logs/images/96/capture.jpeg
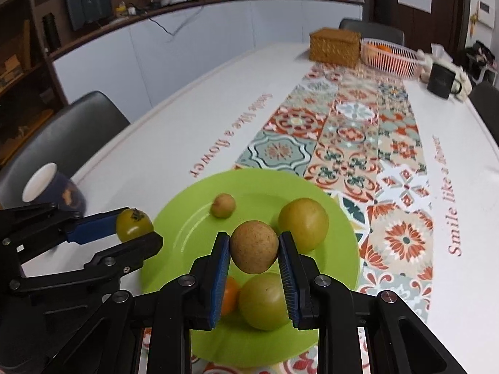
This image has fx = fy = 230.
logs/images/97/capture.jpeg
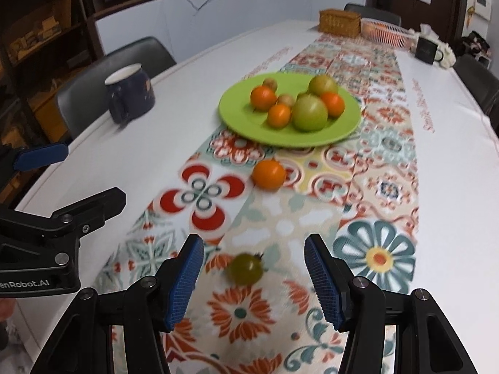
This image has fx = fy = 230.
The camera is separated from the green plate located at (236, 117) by 31.1 centimeters.
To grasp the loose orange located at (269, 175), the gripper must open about 3.5 centimeters.
